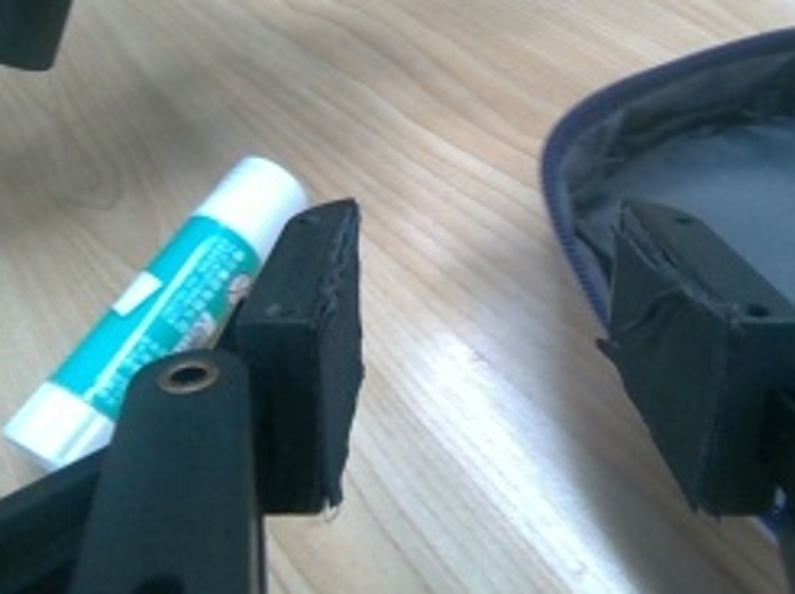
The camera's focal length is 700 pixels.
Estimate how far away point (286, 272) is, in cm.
8.3
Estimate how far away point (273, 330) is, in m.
0.07
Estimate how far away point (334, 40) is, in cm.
29.0
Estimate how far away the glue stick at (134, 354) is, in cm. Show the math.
Real span: about 9.4 cm
Opposite edges: (42, 459), (290, 179)
Apparent span = sqrt((290 - 42)^2 + (459 - 179)^2) = 374 px
Distance from the camera = focal length * real span / apparent span = 700 * 9.4 / 374 = 17.6 cm
